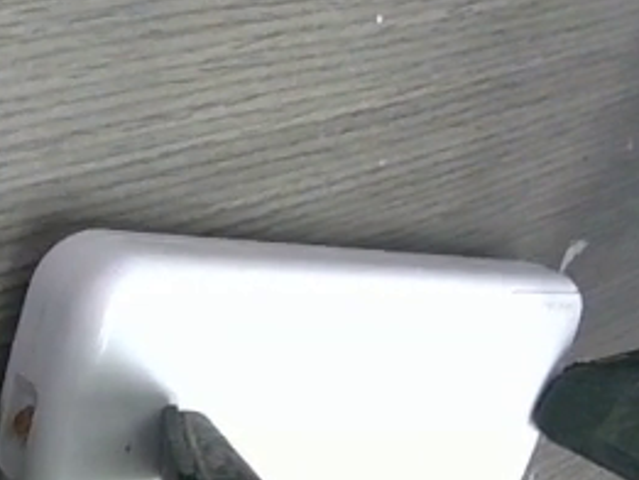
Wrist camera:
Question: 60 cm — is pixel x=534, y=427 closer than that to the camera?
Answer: Yep.

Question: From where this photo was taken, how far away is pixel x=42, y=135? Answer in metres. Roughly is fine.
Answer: 0.14

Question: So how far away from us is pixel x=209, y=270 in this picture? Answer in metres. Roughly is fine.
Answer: 0.15

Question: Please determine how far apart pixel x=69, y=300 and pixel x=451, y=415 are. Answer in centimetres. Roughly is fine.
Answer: 9

